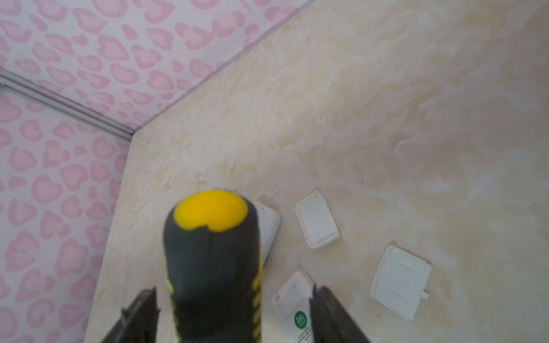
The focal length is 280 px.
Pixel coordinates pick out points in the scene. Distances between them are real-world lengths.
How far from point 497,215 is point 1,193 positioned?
910 millimetres

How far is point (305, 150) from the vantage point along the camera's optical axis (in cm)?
38.3

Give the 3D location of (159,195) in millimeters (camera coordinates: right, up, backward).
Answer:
(-261, -50, -594)

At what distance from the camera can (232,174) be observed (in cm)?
46.3

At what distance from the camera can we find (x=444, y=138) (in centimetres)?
28.9

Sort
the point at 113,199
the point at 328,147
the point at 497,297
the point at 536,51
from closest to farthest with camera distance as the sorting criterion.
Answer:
the point at 497,297, the point at 536,51, the point at 328,147, the point at 113,199

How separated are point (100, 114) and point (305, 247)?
2.538ft

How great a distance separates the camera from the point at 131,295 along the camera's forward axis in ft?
1.79

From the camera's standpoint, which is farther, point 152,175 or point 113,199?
point 113,199

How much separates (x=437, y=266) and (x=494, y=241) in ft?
0.14

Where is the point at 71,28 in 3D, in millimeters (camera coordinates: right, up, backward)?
(-440, 290, -516)

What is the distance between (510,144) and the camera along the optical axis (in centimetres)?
26.0

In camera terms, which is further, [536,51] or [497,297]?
[536,51]

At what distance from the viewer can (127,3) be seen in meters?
0.48

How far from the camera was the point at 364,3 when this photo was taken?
0.39m

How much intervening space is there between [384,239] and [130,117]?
783mm

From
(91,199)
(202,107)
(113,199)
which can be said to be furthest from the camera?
(113,199)

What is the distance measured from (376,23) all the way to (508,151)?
0.679 feet

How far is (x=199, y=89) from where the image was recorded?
2.053 ft

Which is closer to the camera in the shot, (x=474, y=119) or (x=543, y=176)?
(x=543, y=176)

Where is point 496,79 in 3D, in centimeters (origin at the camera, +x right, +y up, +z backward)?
(19.5, 7.9, -27.8)

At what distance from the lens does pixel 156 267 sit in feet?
1.71

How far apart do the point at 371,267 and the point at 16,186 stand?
81.8cm
